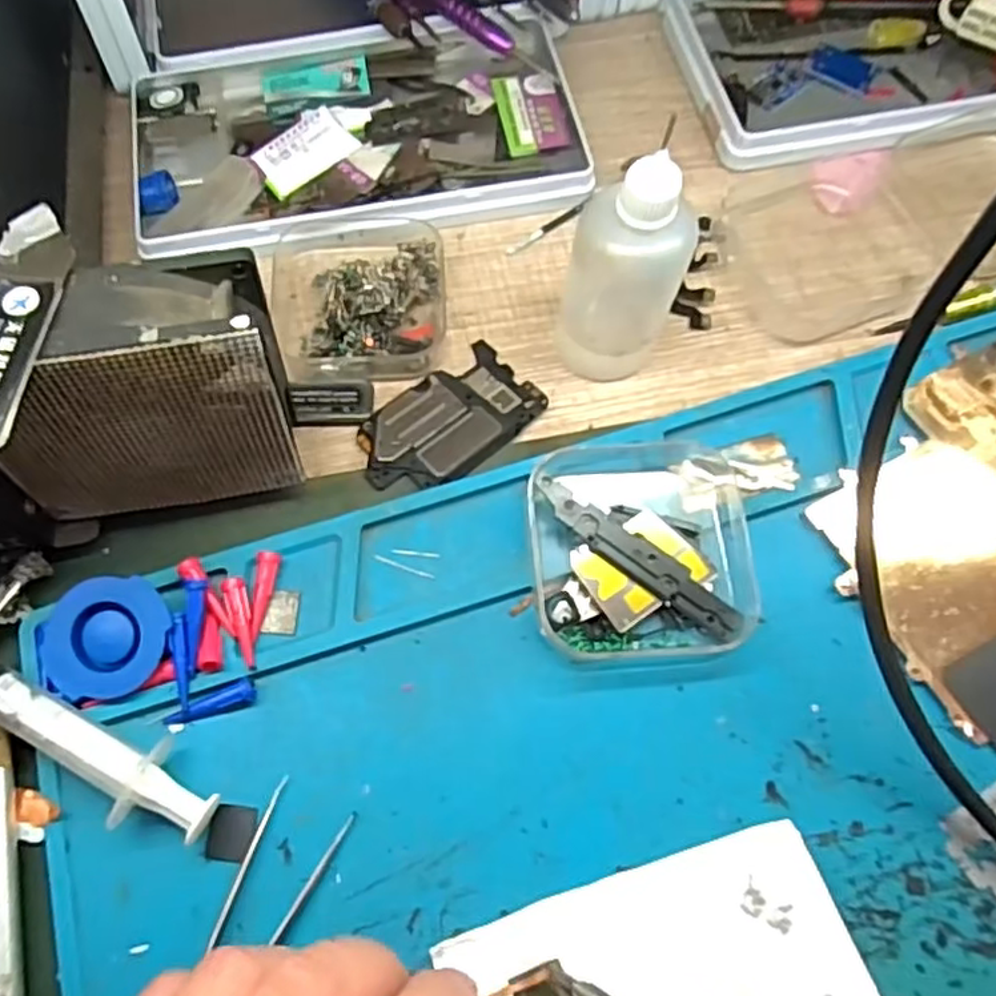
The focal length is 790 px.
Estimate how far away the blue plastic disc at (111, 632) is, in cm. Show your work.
Opposite edges: (36, 639), (167, 639)
Actual size ≈ 3.9 cm
Apparent size = 167 - 36 = 131 px
Depth = focal length × actual size / apparent size = 790 × 3.9 / 131 = 23.5 cm
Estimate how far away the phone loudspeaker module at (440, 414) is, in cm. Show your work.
Opposite edges: (376, 488), (530, 382)
Actual size ≈ 6.4 cm
Apparent size = √((530 - 376)² + (488 - 382)²) = 187 px
Depth = focal length × actual size / apparent size = 790 × 6.4 / 187 = 27.0 cm
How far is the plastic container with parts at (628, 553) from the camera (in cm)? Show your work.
Opposite edges: (530, 553), (752, 553)
Actual size ≈ 6.7 cm
Apparent size = 752 - 530 = 222 px
Depth = focal length × actual size / apparent size = 790 × 6.7 / 222 = 23.8 cm
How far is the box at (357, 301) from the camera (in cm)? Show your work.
Opposite edges: (268, 300), (447, 300)
Actual size ≈ 6.4 cm
Apparent size = 447 - 268 = 179 px
Depth = focal length × actual size / apparent size = 790 × 6.4 / 179 = 28.2 cm
